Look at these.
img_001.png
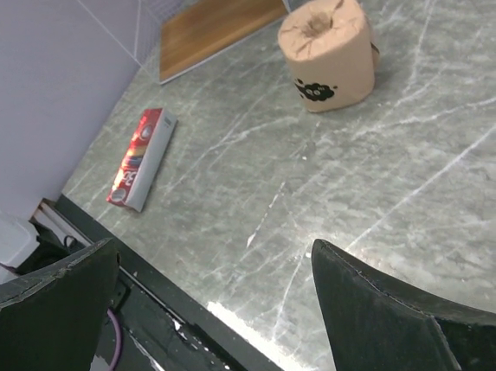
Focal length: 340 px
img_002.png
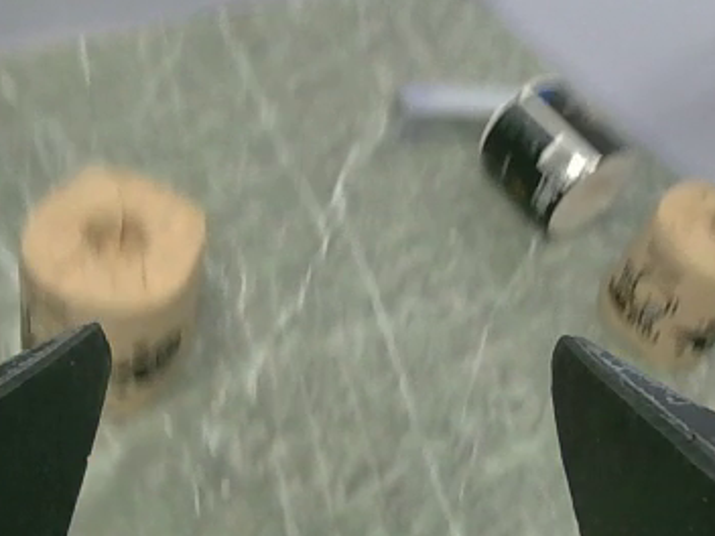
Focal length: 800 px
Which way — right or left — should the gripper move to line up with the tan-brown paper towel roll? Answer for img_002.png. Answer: left
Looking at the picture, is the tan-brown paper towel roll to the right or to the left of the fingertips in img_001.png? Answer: right
